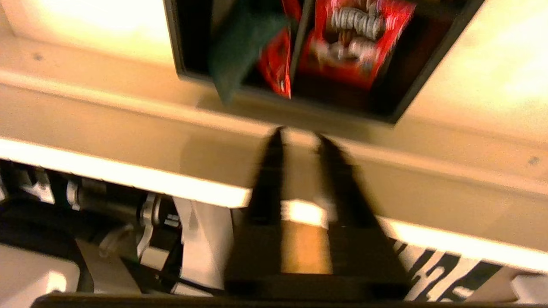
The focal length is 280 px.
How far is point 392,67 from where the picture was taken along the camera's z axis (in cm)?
20.5

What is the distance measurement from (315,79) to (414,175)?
108mm

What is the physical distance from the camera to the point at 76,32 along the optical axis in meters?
0.25

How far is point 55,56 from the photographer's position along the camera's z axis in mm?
243

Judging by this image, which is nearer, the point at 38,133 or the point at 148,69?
the point at 38,133

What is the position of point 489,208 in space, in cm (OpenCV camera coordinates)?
(15.6, 3.9, 19.6)

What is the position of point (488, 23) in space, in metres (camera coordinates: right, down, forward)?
(0.157, -0.096, 0.199)

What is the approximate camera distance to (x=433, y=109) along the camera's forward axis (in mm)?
244

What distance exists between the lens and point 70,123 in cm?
19.6

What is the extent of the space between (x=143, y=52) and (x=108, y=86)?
0.170 ft

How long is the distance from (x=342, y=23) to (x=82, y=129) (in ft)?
0.65

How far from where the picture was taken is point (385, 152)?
21.5 centimetres

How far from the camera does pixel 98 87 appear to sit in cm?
22.1

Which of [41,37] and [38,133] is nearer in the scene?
[38,133]

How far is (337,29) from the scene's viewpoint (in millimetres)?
197

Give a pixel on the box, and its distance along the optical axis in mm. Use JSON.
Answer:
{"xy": [192, 38], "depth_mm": 192}

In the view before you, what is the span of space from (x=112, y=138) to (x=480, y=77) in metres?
0.29
